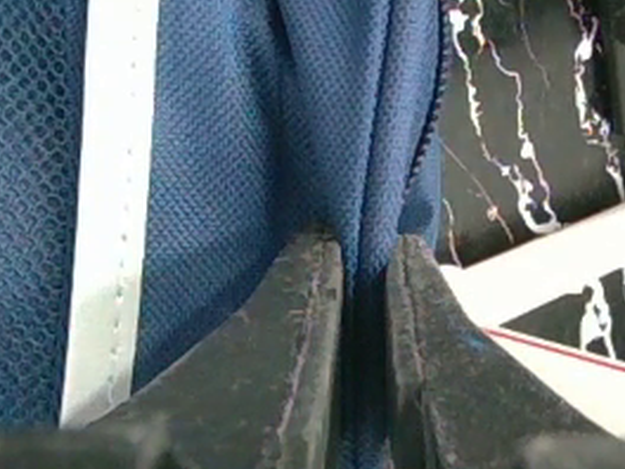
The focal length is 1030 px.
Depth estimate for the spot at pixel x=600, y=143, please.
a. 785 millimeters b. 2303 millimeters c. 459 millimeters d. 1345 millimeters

c

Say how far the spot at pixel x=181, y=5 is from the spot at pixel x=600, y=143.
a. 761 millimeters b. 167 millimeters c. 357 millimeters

c

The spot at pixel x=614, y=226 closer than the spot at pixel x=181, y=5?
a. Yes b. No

b

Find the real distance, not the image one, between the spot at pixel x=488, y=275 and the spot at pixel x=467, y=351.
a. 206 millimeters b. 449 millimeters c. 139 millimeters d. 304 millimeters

d

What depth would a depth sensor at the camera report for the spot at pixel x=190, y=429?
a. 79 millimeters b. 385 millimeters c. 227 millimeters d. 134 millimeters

a

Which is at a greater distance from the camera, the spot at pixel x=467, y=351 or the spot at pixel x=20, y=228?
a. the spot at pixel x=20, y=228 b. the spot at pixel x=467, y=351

a

